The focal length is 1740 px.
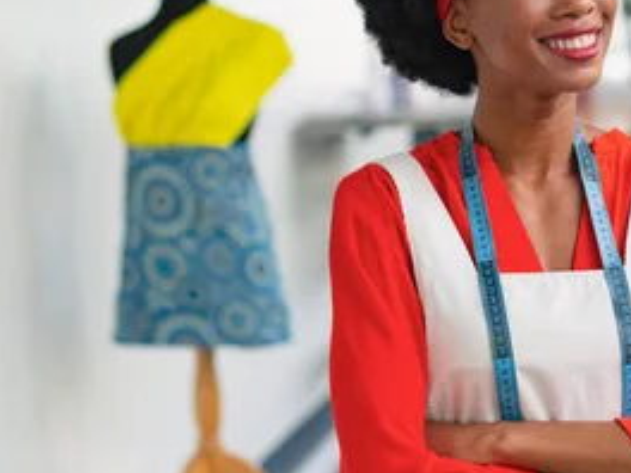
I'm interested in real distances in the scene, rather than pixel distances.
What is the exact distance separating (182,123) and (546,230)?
2.20 metres

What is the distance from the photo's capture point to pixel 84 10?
14.6ft

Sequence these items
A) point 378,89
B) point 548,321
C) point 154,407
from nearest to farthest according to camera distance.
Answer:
point 548,321 → point 154,407 → point 378,89

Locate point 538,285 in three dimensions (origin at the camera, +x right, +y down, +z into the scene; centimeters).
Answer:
(25, 5, 192)

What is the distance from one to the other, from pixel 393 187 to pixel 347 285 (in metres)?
0.13

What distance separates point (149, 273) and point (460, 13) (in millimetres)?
2223

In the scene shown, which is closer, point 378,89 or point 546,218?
point 546,218

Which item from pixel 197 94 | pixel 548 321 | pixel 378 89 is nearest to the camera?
pixel 548 321

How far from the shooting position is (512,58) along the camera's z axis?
1.94 metres

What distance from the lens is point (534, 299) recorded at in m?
1.91

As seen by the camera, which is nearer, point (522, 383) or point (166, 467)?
point (522, 383)

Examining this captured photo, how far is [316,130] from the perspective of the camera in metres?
6.76

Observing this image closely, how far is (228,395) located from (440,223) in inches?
151

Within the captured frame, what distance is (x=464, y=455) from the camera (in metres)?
1.92

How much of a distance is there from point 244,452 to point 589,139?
4019 mm

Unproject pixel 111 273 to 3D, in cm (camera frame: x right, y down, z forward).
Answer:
(-54, 10, 464)

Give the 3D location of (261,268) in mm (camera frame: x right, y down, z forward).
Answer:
(-127, 76, 4134)

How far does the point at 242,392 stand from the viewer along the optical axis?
5.90m

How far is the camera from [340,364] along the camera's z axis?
193 cm

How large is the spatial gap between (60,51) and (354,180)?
2.44m

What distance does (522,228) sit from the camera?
77.4 inches

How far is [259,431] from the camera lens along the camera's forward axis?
613 centimetres

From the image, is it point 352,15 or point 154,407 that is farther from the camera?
point 352,15
